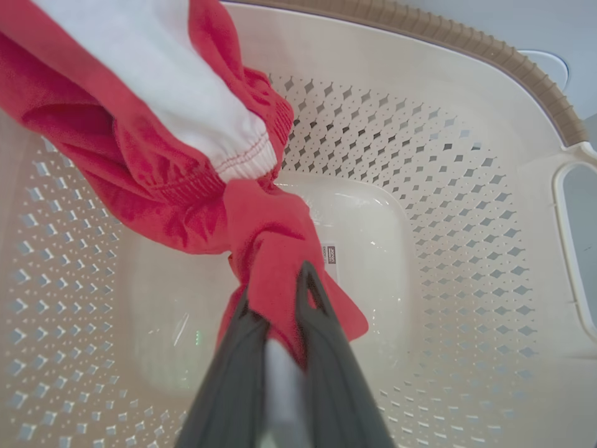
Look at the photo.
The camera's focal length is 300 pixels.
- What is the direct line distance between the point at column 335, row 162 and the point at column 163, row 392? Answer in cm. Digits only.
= 22.9
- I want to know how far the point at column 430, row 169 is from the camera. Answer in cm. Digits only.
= 22.7
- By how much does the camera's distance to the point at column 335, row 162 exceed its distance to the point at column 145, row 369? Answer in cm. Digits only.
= 6.7
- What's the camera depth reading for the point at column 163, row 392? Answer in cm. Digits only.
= 20.5
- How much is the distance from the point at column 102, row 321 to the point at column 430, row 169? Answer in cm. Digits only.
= 26.3
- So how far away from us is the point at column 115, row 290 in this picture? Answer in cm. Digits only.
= 22.0
